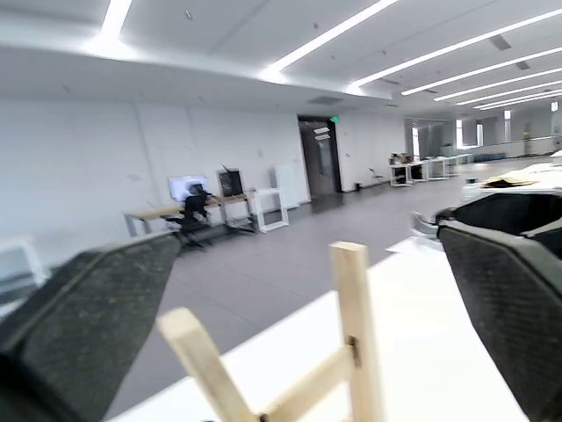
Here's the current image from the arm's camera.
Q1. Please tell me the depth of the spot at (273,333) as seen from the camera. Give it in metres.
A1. 0.497 metres.

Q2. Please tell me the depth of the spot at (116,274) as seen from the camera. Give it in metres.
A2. 0.061 metres.

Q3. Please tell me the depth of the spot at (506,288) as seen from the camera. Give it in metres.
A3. 0.065 metres.

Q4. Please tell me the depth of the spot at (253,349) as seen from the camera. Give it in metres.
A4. 0.461 metres.

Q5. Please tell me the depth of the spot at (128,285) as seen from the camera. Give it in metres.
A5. 0.065 metres.

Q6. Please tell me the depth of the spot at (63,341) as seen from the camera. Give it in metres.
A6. 0.048 metres.

